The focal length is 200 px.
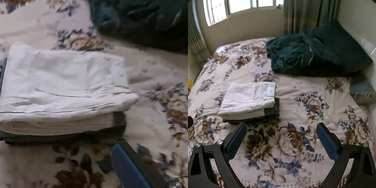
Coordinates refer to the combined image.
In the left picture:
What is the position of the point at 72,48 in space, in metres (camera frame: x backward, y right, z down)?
(-0.649, -0.066, -0.146)

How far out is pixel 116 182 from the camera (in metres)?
0.473

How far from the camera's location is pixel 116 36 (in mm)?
718

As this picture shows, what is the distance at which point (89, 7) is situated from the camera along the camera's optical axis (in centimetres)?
75.6

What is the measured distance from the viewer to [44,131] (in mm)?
396

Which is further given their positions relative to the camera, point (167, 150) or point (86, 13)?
point (86, 13)

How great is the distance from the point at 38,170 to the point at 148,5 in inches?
26.32

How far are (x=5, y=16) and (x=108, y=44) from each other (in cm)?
39.0

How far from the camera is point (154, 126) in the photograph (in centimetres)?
58.5

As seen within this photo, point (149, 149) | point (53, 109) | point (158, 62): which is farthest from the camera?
point (158, 62)

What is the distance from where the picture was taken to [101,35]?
71.4 cm

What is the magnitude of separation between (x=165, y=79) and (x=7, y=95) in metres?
0.529

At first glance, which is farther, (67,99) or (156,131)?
(156,131)

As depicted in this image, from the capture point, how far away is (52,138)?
17.32 inches

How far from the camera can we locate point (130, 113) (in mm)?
585

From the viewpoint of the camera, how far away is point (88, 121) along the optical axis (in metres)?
0.407

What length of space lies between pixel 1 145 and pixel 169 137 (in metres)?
0.471

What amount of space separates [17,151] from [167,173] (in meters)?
0.408

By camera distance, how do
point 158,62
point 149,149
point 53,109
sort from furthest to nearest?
point 158,62, point 149,149, point 53,109

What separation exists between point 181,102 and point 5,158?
0.571 m

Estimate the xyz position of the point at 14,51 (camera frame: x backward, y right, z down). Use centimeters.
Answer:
(-46.4, -19.2, -10.4)

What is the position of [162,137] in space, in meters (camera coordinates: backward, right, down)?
(-0.572, 0.209, 0.125)

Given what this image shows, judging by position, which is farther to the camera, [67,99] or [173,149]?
[173,149]
